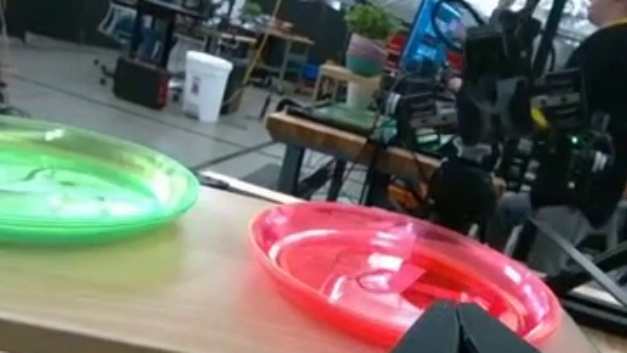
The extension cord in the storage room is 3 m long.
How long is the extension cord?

The extension cord is 3 m long.

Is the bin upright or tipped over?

The bin is standing upright.

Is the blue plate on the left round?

The plate on the left is green, not blue, and it looks round.

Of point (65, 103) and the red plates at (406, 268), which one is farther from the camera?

point (65, 103)

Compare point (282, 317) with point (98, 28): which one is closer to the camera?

point (282, 317)

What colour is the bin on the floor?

White

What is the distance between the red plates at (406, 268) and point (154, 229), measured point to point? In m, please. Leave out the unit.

0.13

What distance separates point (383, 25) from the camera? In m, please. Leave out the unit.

2.51

